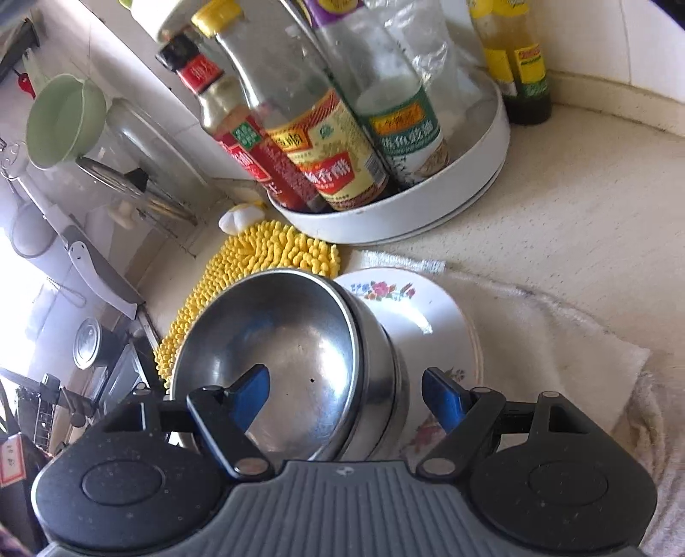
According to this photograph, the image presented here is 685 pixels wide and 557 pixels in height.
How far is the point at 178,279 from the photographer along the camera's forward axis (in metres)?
0.508

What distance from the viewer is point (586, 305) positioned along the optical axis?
183mm

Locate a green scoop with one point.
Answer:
[64, 120]

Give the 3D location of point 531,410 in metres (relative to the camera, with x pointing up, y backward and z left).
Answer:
(-0.033, -0.078, -0.055)

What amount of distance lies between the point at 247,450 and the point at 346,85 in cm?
23.3

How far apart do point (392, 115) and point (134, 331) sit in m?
0.585

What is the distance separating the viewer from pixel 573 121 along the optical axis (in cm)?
25.6

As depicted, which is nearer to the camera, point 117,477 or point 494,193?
point 117,477

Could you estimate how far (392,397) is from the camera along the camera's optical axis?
12.5 centimetres

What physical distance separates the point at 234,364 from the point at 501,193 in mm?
266

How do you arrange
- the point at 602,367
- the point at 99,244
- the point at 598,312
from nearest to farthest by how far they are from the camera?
the point at 602,367 < the point at 598,312 < the point at 99,244

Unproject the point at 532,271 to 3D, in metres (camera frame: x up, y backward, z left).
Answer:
(0.019, -0.218, -0.146)

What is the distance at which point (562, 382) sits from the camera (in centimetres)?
16.3

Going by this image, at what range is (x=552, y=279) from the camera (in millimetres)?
206

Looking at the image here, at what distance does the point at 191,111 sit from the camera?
330mm

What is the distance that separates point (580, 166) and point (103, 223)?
0.707 m

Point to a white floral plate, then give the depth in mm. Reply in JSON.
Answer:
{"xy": [410, 309], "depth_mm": 222}

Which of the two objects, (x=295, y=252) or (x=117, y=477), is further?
(x=295, y=252)

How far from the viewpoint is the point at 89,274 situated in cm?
43.5
